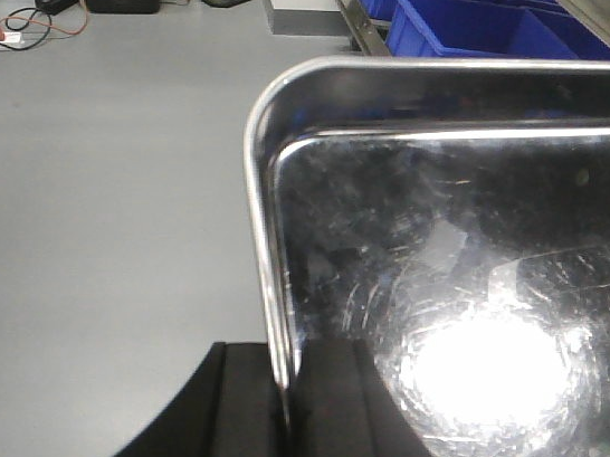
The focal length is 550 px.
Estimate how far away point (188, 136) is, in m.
1.914
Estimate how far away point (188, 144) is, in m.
1.879
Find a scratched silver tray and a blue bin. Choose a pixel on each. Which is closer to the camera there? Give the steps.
Scratched silver tray: at (450, 211), depth ≈ 19.7 cm
Blue bin: at (463, 30), depth ≈ 189.1 cm
Compare the depths: 19.7 < 189.1
Closer: scratched silver tray
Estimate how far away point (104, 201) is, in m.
1.646
